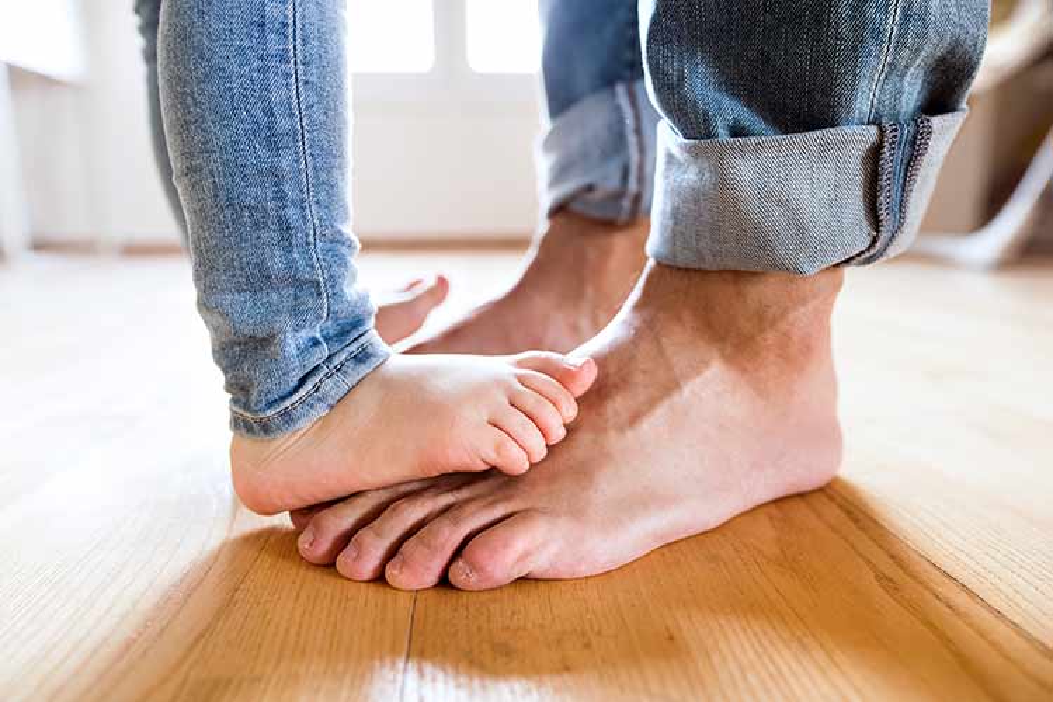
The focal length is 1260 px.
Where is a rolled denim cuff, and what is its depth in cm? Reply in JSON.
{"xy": [796, 197], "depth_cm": 58.2}
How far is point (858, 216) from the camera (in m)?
0.591
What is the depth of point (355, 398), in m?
0.611
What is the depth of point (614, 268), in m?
0.843
